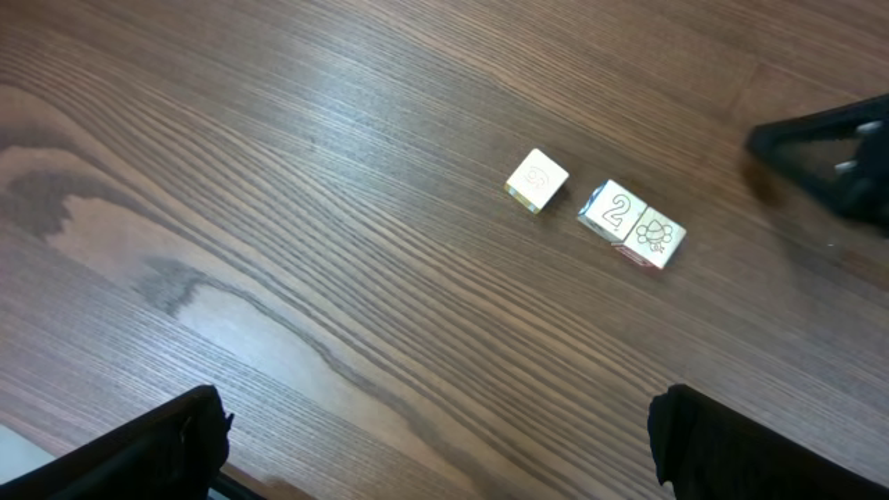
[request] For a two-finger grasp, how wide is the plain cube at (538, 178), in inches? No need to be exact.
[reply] 1 inch.
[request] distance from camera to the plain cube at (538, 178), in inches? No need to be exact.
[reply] 12 inches.
